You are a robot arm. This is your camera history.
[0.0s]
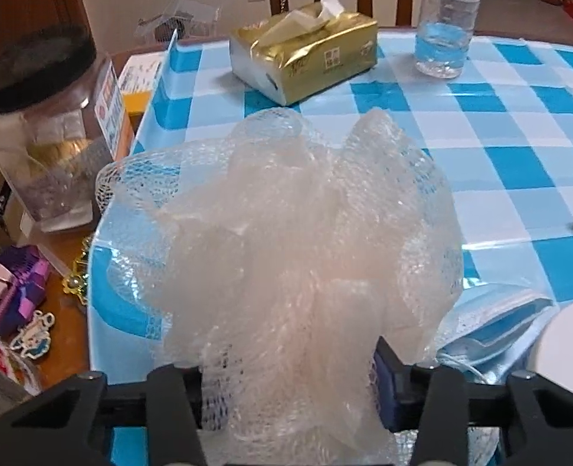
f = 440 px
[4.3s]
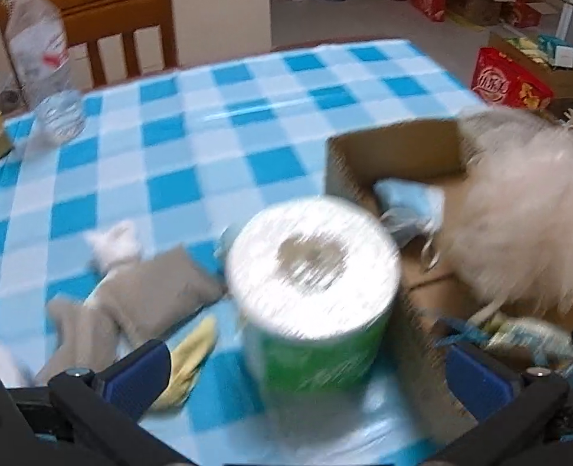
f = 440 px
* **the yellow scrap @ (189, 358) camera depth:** 0.295 m.
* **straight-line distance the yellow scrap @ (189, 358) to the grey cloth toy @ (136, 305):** 0.058 m.
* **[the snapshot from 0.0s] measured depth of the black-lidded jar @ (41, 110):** 0.239 m.
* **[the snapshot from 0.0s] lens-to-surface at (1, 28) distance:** 1.394 m.
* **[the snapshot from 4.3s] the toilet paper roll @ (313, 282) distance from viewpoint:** 0.233 m.
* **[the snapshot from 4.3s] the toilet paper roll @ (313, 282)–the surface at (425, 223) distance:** 0.131 m.
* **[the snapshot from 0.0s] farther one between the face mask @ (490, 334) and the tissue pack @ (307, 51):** The tissue pack.
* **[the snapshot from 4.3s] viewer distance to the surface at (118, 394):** 0.101 m.
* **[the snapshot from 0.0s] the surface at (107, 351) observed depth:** 0.219 m.
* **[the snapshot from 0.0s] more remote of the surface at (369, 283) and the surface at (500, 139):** The surface at (500, 139).
